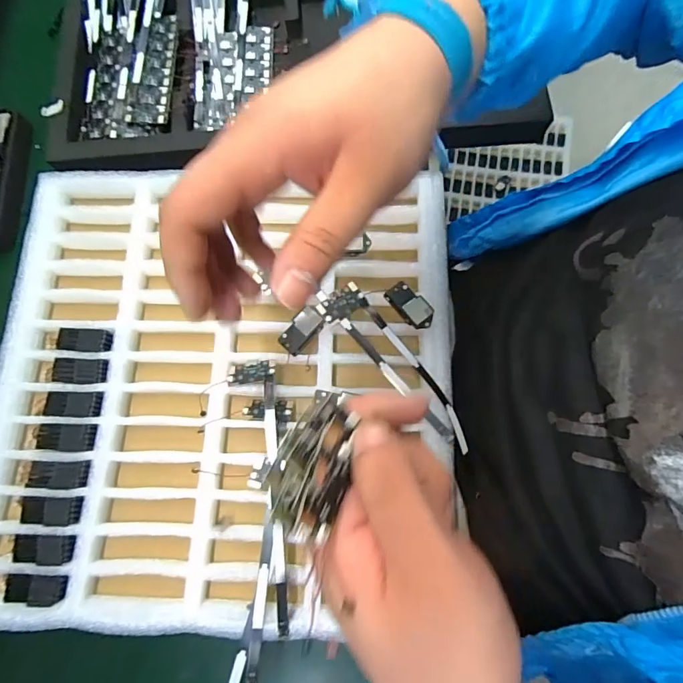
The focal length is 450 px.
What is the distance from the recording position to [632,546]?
225 mm

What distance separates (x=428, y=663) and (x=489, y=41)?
25.3 cm

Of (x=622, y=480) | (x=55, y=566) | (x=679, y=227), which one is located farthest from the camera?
(x=55, y=566)

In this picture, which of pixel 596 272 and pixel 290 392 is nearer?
pixel 596 272

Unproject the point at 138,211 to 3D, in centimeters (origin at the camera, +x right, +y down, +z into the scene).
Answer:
(-16.9, -10.8, 37.4)

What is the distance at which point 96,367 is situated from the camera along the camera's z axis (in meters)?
0.34

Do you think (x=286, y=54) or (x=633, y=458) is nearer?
(x=633, y=458)

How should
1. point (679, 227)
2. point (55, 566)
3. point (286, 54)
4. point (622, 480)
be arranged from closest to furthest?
1. point (679, 227)
2. point (622, 480)
3. point (55, 566)
4. point (286, 54)

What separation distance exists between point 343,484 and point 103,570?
9.25 inches

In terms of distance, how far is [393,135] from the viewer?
17.6cm

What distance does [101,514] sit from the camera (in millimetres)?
317

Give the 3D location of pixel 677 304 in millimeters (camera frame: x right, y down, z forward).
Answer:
(157, -17, 209)

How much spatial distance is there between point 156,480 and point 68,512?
0.192 ft

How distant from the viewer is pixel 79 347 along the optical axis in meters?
0.35

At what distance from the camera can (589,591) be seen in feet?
0.80

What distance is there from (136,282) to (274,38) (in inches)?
12.39

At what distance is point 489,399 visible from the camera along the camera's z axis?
1.154 feet

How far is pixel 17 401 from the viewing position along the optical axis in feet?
1.12

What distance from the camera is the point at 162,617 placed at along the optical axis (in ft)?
0.97

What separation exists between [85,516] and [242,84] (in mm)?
418

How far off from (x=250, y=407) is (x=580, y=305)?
23.0cm

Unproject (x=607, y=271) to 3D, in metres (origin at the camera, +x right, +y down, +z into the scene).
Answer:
(0.140, -0.037, 0.236)

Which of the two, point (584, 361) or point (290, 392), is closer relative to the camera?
point (584, 361)
